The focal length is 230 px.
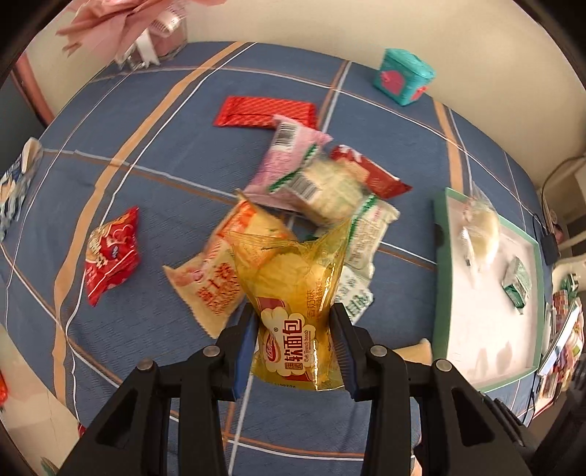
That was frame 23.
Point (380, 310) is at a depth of 19cm.
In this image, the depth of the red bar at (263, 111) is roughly 23cm.
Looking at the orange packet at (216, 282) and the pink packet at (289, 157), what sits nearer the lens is the orange packet.
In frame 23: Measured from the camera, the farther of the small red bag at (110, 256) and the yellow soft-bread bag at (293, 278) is the small red bag.
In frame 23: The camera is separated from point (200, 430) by 4cm.
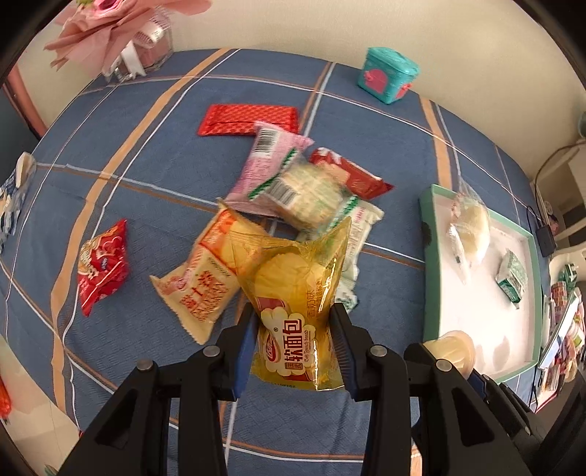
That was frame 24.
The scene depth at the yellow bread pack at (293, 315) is 10cm.
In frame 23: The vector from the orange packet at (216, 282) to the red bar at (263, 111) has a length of 21cm.
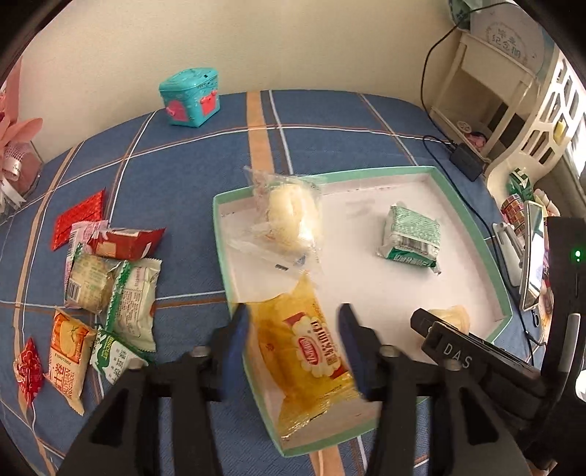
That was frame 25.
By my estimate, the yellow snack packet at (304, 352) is 13cm from the camera.
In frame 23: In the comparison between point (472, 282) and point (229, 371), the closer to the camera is point (229, 371).
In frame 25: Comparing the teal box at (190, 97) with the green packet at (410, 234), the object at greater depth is the teal box.
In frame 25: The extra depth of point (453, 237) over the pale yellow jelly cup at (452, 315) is 8cm.
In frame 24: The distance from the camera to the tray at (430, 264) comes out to 20cm.
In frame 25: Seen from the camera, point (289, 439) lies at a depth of 13cm.
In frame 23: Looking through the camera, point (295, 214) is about 20cm away.
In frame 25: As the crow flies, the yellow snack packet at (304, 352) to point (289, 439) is 9cm.
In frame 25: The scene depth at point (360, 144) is 29cm.
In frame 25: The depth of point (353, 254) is 21cm.
